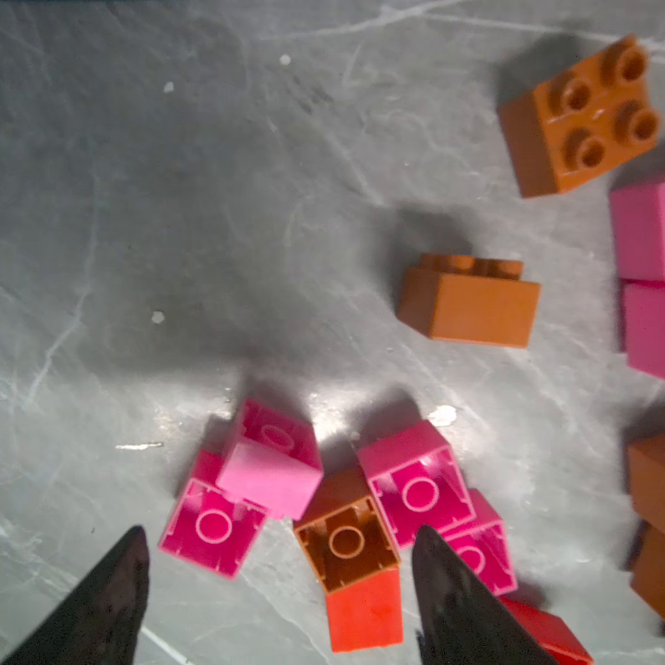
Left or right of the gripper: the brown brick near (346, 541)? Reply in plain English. Right for the brown brick near (346, 541).
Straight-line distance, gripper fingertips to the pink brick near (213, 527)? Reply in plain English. Looks like 57 mm.
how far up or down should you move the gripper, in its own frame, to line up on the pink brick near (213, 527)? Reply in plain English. Move 37 mm down.
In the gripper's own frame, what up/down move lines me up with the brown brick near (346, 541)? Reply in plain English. You'd move 47 mm down.
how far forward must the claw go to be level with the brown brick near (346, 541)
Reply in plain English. About 34 mm.
